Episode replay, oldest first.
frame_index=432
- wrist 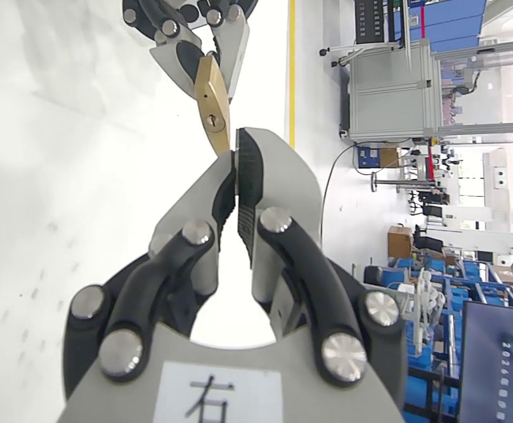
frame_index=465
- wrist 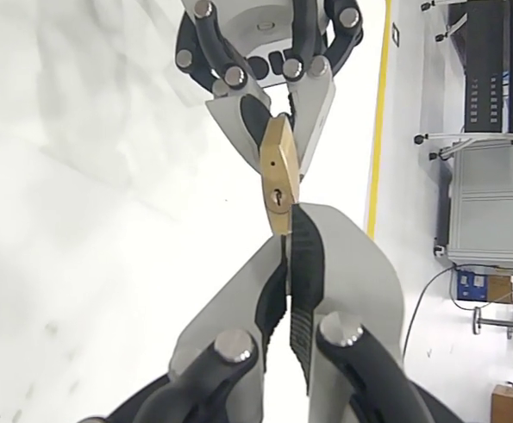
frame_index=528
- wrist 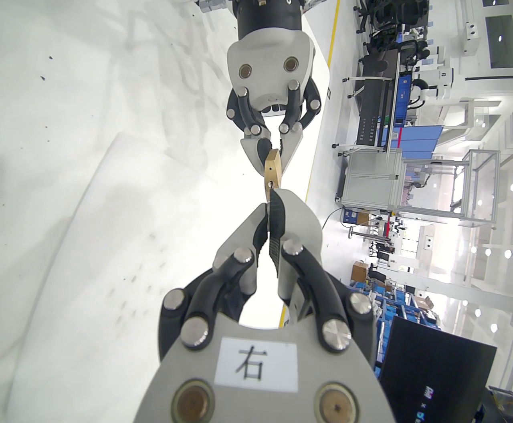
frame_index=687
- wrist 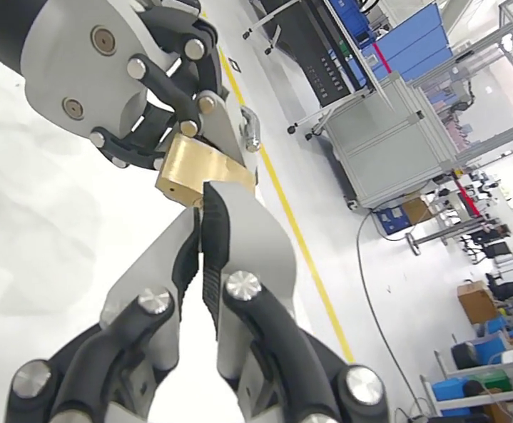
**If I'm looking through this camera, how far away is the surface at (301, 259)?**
6.8 ft

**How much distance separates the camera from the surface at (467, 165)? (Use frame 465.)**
9.7 ft

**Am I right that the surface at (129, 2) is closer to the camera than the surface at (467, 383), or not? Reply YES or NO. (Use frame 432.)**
YES

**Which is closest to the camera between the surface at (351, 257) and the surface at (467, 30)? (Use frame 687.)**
the surface at (351, 257)

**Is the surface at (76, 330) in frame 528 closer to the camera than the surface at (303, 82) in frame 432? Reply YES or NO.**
YES

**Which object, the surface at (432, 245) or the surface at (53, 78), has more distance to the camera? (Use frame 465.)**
the surface at (432, 245)

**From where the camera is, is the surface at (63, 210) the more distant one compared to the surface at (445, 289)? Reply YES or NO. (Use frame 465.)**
NO

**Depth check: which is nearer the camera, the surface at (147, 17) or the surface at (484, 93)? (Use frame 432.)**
the surface at (147, 17)

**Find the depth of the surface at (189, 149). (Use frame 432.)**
1.1 ft

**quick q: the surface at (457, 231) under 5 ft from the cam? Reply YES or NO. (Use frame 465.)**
NO

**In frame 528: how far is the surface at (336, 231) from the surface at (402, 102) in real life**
6.8 ft

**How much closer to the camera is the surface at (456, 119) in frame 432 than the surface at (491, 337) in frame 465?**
5.3 ft

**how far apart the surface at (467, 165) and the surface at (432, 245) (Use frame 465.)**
2.1 ft

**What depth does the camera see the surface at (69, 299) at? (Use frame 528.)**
0.5 ft

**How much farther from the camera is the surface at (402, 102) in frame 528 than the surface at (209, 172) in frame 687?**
7.0 ft

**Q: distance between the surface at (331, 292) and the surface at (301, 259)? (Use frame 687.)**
1.0 ft

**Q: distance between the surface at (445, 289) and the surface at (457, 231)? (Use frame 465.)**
1.7 ft

